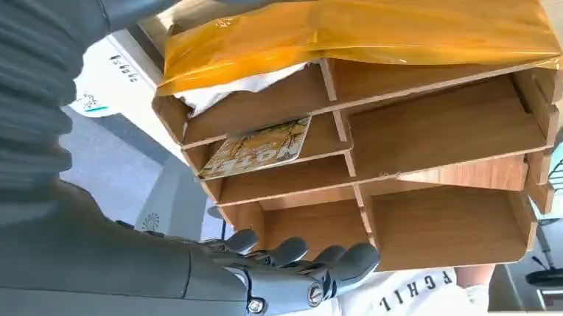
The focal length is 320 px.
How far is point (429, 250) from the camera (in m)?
0.230
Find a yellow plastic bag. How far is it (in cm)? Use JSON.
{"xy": [354, 32], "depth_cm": 15.0}
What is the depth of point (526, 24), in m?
0.142
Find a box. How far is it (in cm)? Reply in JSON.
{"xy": [449, 220], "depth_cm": 23.4}
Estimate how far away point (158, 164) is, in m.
1.857
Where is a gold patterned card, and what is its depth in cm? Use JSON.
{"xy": [257, 148], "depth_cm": 16.1}
